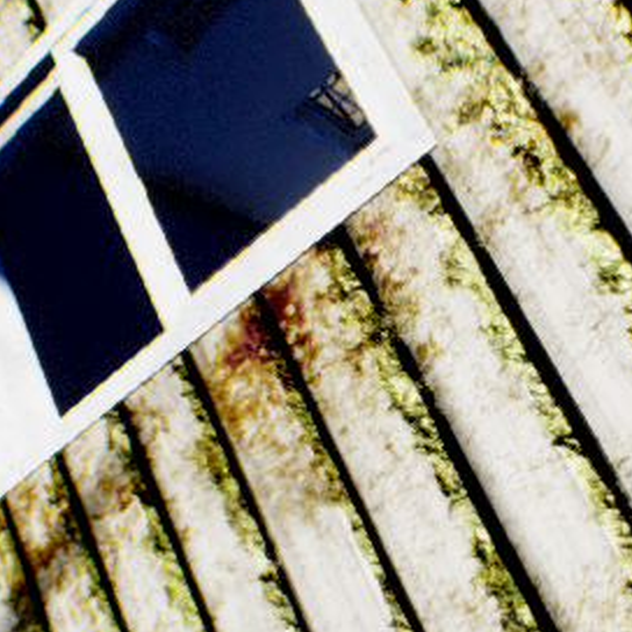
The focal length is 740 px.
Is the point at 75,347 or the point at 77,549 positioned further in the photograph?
the point at 75,347

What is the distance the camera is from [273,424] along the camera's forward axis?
1727 millimetres

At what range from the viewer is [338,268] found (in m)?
1.67

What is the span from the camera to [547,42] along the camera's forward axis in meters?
1.45

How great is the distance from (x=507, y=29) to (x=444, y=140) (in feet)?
0.82

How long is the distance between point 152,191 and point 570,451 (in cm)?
501

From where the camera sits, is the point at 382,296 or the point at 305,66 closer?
the point at 382,296

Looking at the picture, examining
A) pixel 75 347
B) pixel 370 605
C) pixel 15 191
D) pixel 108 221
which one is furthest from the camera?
pixel 108 221

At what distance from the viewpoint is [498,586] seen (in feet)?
4.47

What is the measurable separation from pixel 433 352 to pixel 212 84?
4302mm

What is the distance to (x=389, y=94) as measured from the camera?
5.36ft

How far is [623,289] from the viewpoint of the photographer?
129 centimetres

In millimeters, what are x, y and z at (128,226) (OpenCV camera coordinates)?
(-448, -216, 2057)

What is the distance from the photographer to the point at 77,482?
2069 mm

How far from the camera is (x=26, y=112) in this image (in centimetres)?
242

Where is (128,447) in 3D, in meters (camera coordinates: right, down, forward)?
(-0.45, 0.34, 1.98)

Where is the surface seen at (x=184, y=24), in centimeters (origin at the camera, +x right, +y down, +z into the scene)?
(-75, -180, 510)

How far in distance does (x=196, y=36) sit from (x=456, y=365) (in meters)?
4.18

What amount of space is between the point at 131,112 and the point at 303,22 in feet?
4.18

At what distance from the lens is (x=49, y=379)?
4.08m

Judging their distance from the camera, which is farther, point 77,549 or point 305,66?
point 305,66

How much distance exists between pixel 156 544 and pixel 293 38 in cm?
418

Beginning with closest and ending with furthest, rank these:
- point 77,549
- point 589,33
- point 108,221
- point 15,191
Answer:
point 589,33
point 77,549
point 15,191
point 108,221
